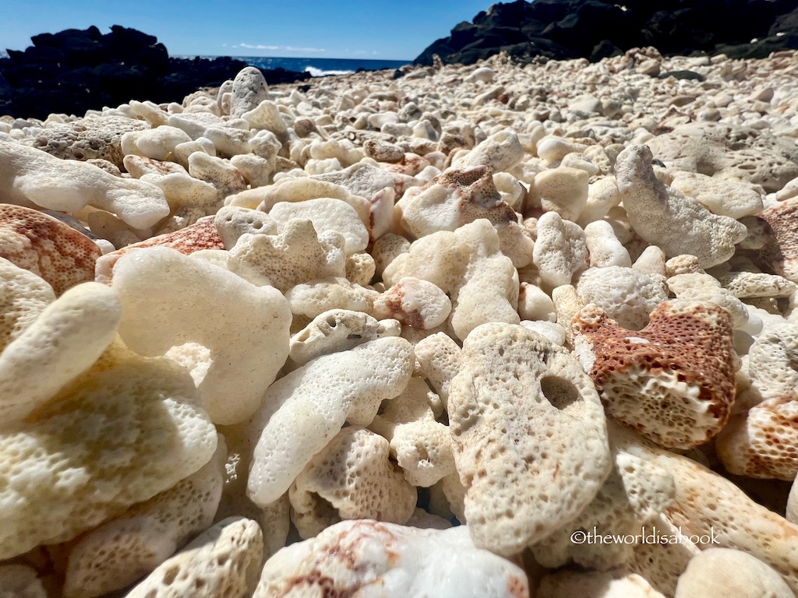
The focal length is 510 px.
### Width across the beige coral chunk @ (524,437), please. Use mm. Leave out the unit.
35

### how far away is the beige coral chunk @ (524,437) from the camera in this shot
Use mm. Leave out the unit.
115

### Guess the length of the beige coral chunk @ (524,437). Use mm. Leave out the unit.
50

